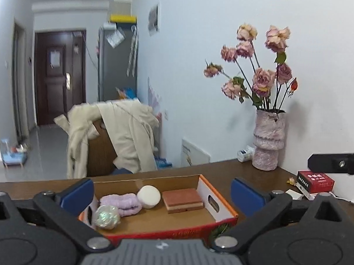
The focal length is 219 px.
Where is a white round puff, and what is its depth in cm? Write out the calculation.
Location: (148, 196)
Edge pixels: (143, 185), (155, 206)
Apparent size = √((155 − 143)² + (206 − 185)²) = 24 px
Physical size ≈ 6.2 cm
Depth = focal length × physical size ÷ apparent size = 219 × 6.2 ÷ 24 = 56.6 cm
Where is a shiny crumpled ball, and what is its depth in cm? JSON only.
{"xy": [106, 217], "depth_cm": 44.3}
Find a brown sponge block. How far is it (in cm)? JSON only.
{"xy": [183, 200], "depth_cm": 55.0}
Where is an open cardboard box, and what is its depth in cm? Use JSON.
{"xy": [218, 205], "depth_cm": 49.6}
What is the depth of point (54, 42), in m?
4.03
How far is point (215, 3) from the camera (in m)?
1.17
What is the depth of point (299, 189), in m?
0.61
